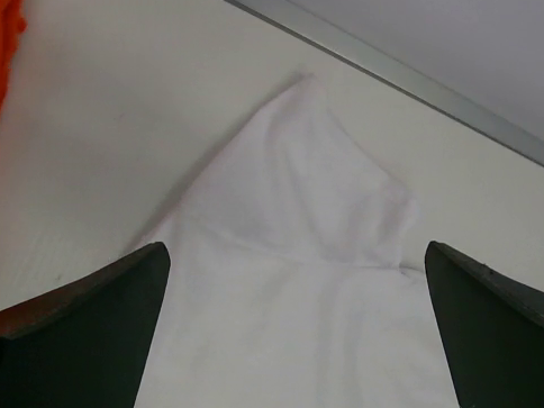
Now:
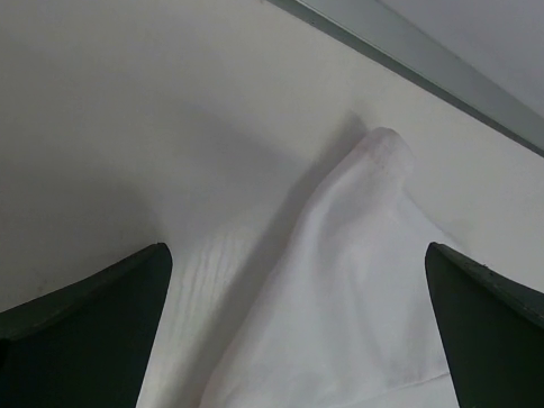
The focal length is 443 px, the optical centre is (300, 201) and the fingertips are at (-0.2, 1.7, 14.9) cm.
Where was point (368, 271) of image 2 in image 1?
[306, 167]
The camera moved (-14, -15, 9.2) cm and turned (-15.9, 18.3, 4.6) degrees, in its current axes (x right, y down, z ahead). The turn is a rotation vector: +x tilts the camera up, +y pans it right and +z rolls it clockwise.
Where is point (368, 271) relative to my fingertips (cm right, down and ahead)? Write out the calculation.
Match in image 1: (306, 167)
Lens distortion: small
Without the rotation = (306, 167) rotated by (15.9, -18.3, -4.6) degrees = (146, 37)
Shift in y = 37 − 271 = -234 px
Pixels from centre = 37 − 201 = -164 px
Depth = (focal length × move down − pixels from centre × move ahead) / shift = (443 × (-15) − (-164) × 9.2) / (-234) = (-6645 − (-1508.8)) / (-234) = -5136.2 / (-234) = 21.9 cm
Right of the camera = (x − centre x) × depth / focal length = (368 − 300) × 21.9 / 443 = 3.4 cm
Down from the camera = (y − centre y) × depth / focal length = (271 − 201) × 21.9 / 443 = 3.5 cm
Offset = (right, down, depth) − fingertips = (3.4, 3.5, 21.9) − (-0.2, 1.7, 14.9) = (3.6, 1.8, 7.0) cm
Between the fingers? no
